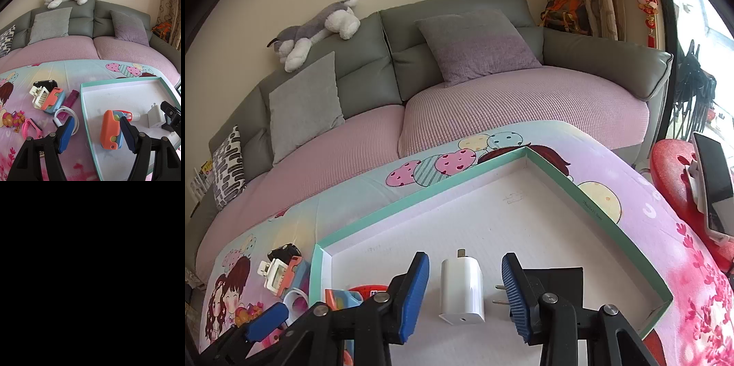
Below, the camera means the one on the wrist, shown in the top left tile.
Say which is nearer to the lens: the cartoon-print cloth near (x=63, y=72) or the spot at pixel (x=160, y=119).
spot at pixel (x=160, y=119)
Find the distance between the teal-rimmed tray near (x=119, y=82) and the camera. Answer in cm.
21.7
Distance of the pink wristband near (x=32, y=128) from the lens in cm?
14.9
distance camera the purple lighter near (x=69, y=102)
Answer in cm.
19.1
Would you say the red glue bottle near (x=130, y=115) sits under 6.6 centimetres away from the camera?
No.
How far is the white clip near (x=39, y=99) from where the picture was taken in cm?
17.6
